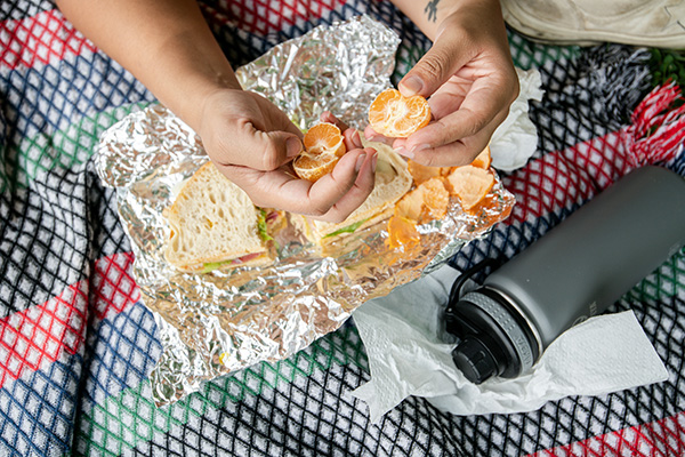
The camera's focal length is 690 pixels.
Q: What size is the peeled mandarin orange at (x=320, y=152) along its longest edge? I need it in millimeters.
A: 48 millimeters
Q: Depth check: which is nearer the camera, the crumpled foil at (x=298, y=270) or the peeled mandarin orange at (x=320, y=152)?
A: The peeled mandarin orange
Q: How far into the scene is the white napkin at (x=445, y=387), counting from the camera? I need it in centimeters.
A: 59.2 centimeters
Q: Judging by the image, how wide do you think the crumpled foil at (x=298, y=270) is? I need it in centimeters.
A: 27.1 centimeters
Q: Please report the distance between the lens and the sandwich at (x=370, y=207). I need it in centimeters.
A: 60.9 centimeters
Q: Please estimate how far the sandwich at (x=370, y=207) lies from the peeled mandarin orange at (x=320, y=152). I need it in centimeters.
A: 9.5 centimeters
